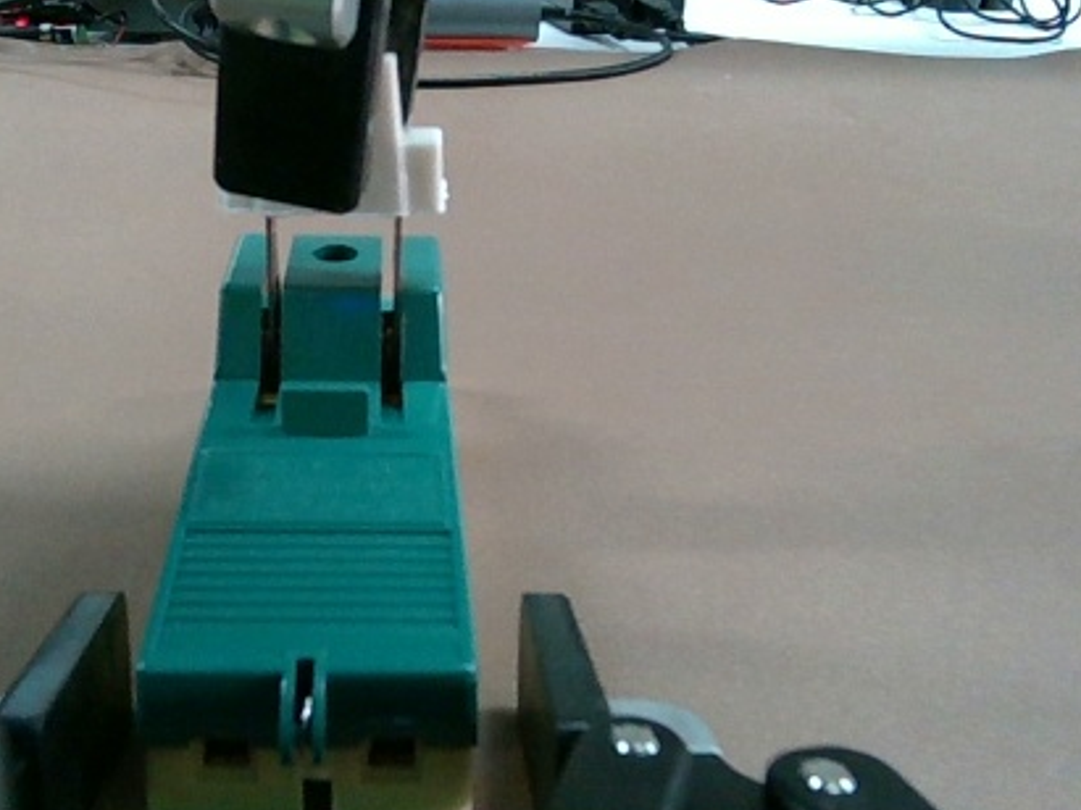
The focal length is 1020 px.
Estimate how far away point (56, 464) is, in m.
0.217
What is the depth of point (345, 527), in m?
0.149
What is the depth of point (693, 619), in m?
0.175
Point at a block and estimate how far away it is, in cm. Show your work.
Position in the image: (311, 598)
Edge pixels: (172, 535), (464, 535)
Apparent span = 464 - 172 = 292 px
Real span: about 4.2 cm
Depth = focal length * real span / apparent span = 1020 * 4.2 / 292 = 14.7 cm
